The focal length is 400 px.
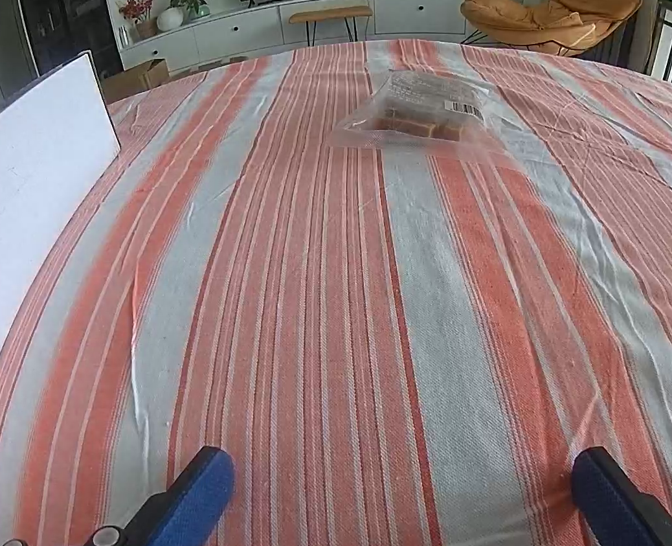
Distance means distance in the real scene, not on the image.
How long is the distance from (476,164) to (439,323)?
0.119m

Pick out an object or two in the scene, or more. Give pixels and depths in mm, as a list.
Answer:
- orange lounge chair (557, 15): 1294 mm

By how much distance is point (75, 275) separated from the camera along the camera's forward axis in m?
0.195

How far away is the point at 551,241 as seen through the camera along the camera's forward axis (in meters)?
0.162

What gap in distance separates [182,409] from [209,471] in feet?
0.125

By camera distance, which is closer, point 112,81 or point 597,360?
point 597,360

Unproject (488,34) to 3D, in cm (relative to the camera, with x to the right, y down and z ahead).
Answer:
(62.7, -112.4, 149.2)

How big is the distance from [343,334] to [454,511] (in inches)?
2.80

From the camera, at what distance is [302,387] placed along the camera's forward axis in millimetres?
127

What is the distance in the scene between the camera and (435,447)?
0.348 ft

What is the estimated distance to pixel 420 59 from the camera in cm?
38.1

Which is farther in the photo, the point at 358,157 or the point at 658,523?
the point at 358,157

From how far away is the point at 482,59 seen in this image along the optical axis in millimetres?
371

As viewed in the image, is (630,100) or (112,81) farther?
(112,81)

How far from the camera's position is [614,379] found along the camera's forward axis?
0.362ft

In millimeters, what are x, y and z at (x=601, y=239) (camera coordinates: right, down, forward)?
(125, -21, 161)

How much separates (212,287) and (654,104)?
0.460m

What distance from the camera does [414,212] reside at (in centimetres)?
18.5
